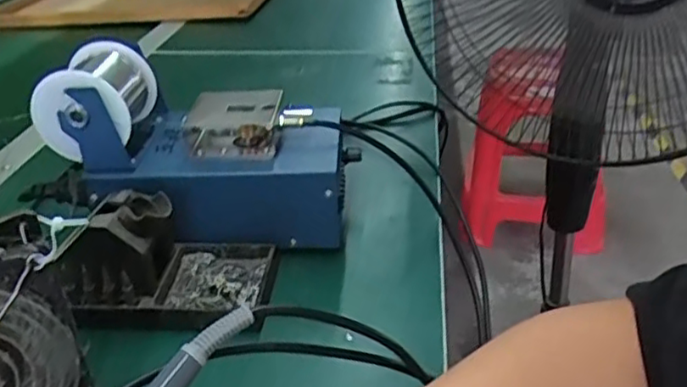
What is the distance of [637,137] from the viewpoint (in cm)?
62.9

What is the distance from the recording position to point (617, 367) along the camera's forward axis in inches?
11.87

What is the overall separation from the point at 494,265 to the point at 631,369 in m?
1.407

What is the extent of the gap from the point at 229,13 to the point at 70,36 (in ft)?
0.957

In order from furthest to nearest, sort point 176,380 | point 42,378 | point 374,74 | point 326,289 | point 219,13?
point 219,13 → point 374,74 → point 326,289 → point 42,378 → point 176,380

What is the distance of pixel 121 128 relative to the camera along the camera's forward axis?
44.8cm

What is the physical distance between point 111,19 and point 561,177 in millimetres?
827

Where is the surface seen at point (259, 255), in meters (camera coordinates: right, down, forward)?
(-0.061, 0.045, 0.471)

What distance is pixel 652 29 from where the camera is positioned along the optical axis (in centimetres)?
58.8

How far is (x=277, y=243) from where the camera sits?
0.480 metres

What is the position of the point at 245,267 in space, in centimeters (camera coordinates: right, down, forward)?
(-7.0, 5.3, 46.8)

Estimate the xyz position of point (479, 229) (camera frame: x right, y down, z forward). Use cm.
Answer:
(40.8, 10.8, 196.6)

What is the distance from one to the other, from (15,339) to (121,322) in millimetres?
116

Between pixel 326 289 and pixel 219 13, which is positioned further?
pixel 219 13

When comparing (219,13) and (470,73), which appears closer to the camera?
(470,73)

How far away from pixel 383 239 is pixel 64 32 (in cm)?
88.8

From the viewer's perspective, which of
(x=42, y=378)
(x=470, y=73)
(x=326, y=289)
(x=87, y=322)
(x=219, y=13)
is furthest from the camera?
(x=219, y=13)

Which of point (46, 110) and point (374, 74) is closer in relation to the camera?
point (46, 110)

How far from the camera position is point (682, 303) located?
305mm

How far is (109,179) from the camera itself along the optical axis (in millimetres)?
456

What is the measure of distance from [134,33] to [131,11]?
7.1 centimetres

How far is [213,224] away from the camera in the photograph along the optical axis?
47.0cm

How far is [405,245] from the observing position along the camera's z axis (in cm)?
49.8
